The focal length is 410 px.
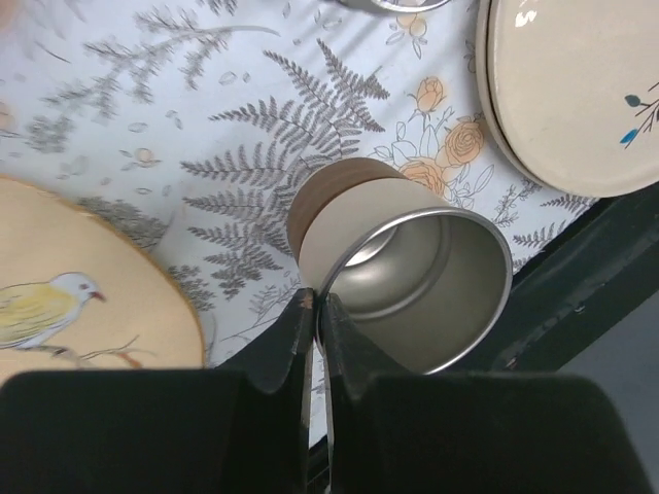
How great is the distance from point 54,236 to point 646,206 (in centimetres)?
40.4

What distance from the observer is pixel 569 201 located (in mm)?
290

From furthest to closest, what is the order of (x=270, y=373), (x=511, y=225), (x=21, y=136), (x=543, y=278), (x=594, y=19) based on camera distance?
(x=543, y=278), (x=511, y=225), (x=594, y=19), (x=21, y=136), (x=270, y=373)

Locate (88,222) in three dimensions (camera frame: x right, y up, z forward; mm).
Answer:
(-111, 13, 191)

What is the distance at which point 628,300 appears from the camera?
0.35m

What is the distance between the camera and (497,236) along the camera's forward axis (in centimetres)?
14.1

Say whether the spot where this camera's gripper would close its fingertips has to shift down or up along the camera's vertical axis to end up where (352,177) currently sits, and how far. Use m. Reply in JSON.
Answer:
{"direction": "up", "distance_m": 0.050}

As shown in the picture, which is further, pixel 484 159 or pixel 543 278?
pixel 543 278

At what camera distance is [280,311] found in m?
0.27

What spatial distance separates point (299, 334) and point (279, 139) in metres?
0.15

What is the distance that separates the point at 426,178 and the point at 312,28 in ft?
0.36

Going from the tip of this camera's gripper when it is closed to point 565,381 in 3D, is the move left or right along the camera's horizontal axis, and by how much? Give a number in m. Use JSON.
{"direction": "right", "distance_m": 0.022}

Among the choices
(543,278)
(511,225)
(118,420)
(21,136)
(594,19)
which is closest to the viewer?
(118,420)

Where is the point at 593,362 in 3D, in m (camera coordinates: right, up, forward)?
(0.263, -0.108, 0.385)

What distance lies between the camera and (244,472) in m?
0.04

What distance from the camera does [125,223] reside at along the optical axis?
0.22 m

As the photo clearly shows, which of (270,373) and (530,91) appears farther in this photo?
(530,91)

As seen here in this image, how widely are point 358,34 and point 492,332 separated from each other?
24.9cm

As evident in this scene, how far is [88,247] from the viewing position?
0.21 metres

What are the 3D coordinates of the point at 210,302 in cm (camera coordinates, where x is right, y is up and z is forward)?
(-7.0, -3.2, 25.6)

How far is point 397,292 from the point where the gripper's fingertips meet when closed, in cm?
5.9

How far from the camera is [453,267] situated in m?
0.18

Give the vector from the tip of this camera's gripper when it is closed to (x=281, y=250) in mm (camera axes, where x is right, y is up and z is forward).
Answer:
(-23, 18, 102)

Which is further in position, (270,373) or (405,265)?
(405,265)

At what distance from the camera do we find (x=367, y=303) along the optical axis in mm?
195

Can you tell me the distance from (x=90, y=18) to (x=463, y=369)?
34.7 centimetres
